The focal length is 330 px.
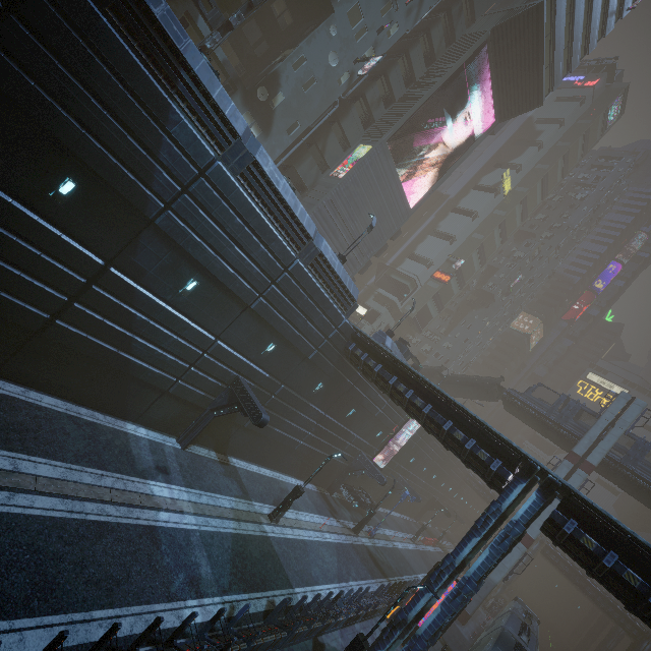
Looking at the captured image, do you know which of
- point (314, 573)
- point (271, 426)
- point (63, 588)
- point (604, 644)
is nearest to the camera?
point (63, 588)

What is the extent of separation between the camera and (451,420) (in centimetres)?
1702

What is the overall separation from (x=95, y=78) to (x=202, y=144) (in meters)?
3.50

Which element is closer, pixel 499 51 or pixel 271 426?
pixel 271 426

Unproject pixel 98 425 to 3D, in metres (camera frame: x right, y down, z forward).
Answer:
(-10.12, 4.46, 14.48)

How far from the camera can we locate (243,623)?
12.0m

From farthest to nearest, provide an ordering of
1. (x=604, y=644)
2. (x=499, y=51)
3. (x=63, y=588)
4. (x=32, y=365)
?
(x=604, y=644) → (x=499, y=51) → (x=32, y=365) → (x=63, y=588)

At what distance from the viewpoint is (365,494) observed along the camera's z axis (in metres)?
32.2

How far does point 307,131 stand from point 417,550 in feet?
154

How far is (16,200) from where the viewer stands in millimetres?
10578

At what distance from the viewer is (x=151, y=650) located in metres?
8.80

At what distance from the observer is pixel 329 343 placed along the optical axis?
21828 millimetres

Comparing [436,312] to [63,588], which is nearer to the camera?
[63,588]

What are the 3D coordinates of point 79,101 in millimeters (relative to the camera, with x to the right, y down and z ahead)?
(-7647, -6982, 10133)

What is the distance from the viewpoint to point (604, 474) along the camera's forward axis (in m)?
33.6

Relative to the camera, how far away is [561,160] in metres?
59.9

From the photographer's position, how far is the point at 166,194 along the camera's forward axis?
12.6 metres

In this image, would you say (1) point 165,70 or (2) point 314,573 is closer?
(1) point 165,70

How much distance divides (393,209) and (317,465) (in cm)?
2648

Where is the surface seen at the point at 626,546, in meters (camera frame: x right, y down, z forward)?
(10.65, 7.84, 11.53)

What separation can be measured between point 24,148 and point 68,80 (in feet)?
8.08

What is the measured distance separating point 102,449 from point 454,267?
56.0 metres

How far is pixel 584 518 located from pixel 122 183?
2122 cm
